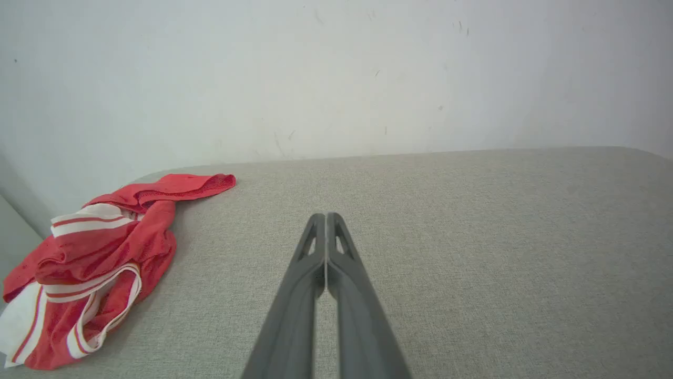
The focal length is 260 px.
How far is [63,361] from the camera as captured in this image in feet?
0.66

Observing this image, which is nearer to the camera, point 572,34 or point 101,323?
point 101,323

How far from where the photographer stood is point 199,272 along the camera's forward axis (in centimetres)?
27.5

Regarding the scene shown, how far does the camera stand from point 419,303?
23.6cm

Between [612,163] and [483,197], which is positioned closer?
[483,197]

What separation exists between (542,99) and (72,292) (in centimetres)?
87.7

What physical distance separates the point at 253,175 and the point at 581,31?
73.3cm

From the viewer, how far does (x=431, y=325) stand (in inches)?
8.70

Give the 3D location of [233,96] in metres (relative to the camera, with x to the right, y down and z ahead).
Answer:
(-0.231, -0.236, 0.571)

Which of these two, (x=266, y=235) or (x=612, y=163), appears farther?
(x=612, y=163)

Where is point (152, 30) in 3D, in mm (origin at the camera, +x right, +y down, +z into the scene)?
(-365, -340, 490)

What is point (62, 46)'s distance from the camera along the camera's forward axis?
49.4cm

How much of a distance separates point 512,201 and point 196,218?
0.43 m

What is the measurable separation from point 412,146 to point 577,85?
398 mm

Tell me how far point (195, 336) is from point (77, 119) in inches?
27.24

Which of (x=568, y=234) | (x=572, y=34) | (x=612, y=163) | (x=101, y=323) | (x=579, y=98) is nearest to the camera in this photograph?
(x=101, y=323)

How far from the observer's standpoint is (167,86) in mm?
553

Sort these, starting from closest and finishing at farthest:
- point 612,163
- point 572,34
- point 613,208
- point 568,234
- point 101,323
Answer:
point 101,323 → point 568,234 → point 613,208 → point 612,163 → point 572,34

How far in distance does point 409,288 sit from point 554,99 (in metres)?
0.65

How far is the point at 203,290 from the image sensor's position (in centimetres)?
25.8

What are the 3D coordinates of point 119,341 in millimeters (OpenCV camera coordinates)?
(-197, 126, 224)

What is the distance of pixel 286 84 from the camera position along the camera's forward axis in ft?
1.83

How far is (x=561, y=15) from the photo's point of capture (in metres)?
0.49
